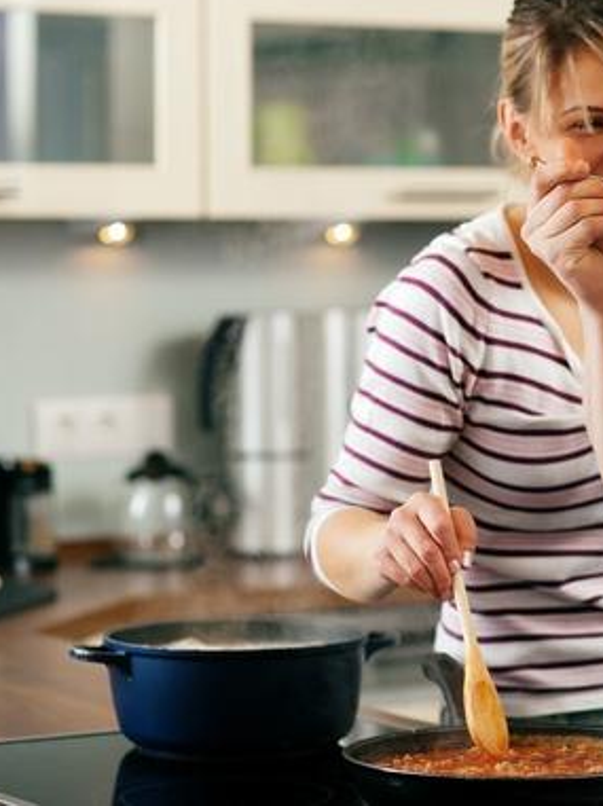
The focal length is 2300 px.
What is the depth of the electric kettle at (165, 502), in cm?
372.3
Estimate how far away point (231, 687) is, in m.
1.935
